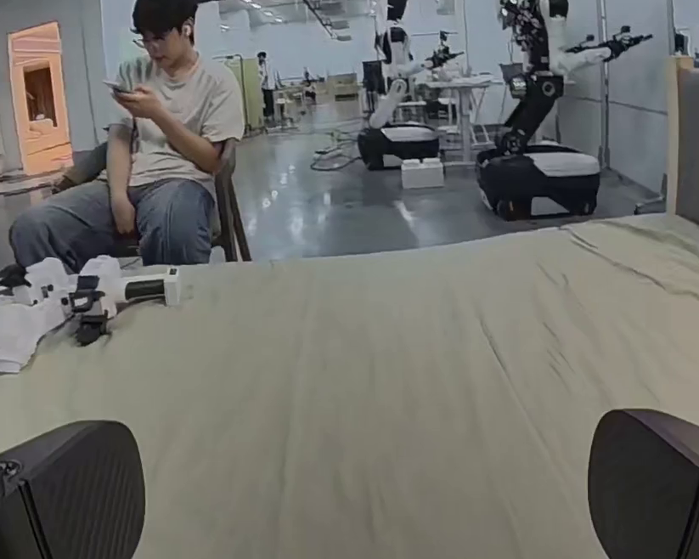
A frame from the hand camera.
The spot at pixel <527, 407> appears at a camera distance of 0.526 m.
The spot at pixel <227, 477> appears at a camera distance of 0.477 m.
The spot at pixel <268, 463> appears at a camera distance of 0.494 m.
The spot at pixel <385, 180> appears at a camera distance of 3.819 m.
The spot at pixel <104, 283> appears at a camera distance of 0.827 m.
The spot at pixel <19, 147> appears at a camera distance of 6.150 m.
